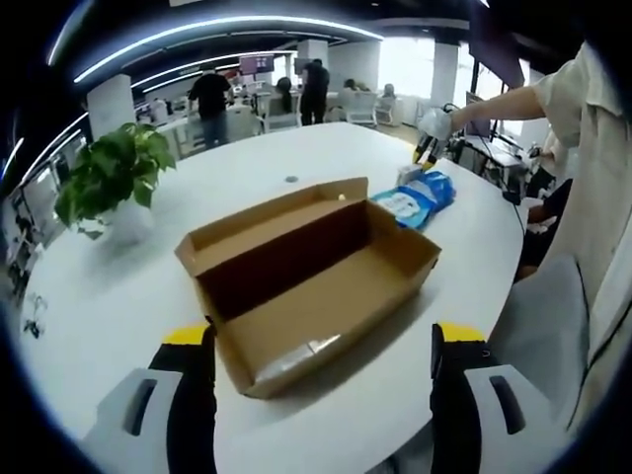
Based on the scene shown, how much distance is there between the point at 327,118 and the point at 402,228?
3.533 meters

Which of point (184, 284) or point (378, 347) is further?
point (184, 284)

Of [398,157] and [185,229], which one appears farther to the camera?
[398,157]

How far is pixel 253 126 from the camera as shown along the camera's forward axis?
2.618 m

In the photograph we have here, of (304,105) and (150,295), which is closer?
(150,295)

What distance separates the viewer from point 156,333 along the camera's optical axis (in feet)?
0.749

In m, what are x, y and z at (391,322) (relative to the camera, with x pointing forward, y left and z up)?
(0.271, -0.097, -0.125)

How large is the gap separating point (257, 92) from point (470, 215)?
332.8cm

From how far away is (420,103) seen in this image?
387.0 cm

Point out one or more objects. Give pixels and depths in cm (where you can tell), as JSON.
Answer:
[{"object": "brown cardboard shoe box", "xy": [305, 271], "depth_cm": 33.3}, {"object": "potted plant", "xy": [110, 179]}, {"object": "blue packs", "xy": [415, 198], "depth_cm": 45.6}, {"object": "white round table", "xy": [118, 296]}]

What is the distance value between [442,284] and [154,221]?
0.705 m

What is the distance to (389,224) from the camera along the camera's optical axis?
0.321 metres

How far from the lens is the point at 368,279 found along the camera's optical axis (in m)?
0.326

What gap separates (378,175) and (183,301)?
1.986 ft

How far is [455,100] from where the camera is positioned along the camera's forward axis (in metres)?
3.210

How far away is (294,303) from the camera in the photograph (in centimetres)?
29.3

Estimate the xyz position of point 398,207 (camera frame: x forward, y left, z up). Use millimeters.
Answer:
(417, -157, 58)

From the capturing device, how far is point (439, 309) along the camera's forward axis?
27.9 centimetres
